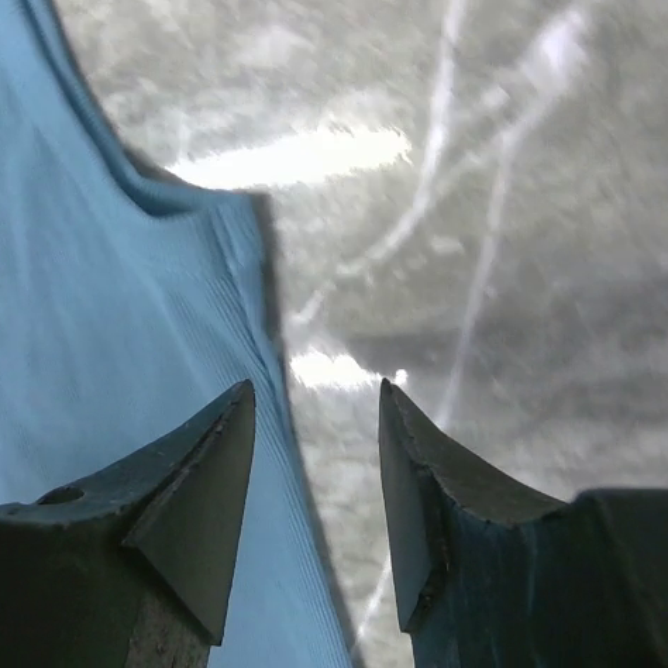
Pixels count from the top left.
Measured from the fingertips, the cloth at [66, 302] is 4.5 inches away.
